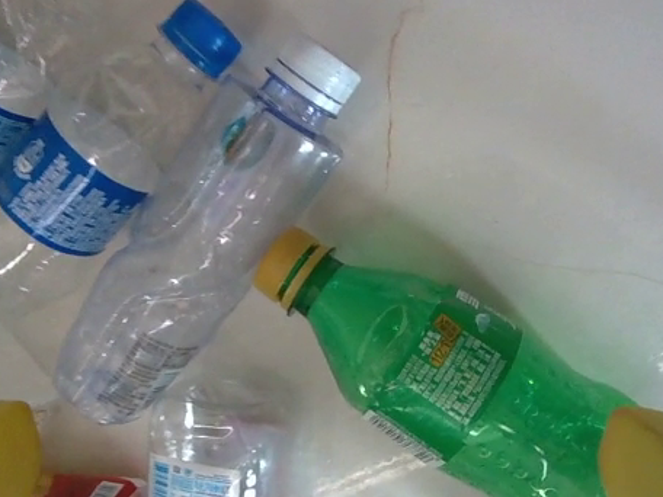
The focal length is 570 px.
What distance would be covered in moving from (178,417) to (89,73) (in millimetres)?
146

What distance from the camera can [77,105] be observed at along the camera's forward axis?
0.715 ft

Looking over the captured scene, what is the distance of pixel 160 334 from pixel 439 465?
11.5cm

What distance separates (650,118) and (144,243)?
0.663ft

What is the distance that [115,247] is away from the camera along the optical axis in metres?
0.272

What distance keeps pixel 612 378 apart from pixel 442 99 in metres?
0.132

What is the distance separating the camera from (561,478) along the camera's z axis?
19.0 cm

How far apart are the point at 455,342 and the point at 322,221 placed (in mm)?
88

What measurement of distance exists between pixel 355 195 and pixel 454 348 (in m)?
0.086

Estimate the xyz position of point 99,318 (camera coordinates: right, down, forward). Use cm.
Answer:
(-9.5, 2.9, 23.1)

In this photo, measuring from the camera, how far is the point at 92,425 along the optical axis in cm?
29.8

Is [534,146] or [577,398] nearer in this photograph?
[577,398]

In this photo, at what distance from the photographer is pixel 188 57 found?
0.222 m

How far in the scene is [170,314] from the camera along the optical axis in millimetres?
223

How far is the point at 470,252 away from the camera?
0.240 m

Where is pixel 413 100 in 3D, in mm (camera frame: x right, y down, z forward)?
(34, -62, 238)

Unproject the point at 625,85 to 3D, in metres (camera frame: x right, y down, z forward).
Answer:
(0.112, -0.062, 0.218)

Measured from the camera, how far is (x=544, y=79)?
0.737 ft

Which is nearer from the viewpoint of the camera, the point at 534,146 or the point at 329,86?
the point at 329,86

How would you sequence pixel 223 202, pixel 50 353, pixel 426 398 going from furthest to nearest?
1. pixel 50 353
2. pixel 223 202
3. pixel 426 398

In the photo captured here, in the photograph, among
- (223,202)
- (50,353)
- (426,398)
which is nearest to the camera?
(426,398)

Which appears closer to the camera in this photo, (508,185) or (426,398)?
(426,398)

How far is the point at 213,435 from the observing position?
0.231m
